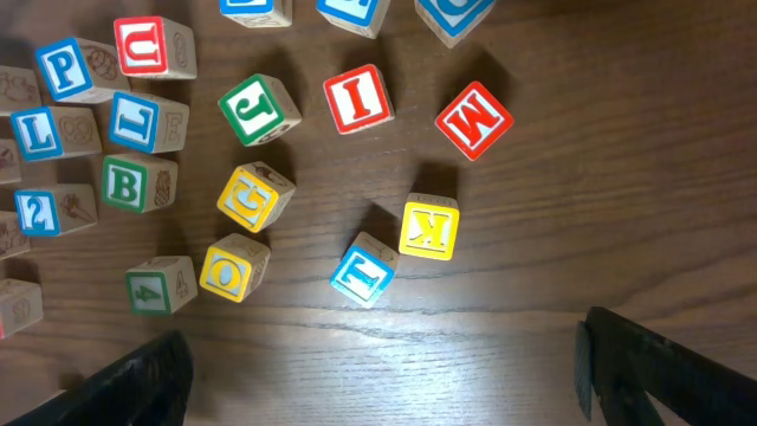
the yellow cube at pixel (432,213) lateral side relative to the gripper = right
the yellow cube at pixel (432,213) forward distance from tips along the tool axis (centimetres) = 12
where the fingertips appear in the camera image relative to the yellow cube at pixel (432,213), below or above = below
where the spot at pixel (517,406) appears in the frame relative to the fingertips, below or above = below
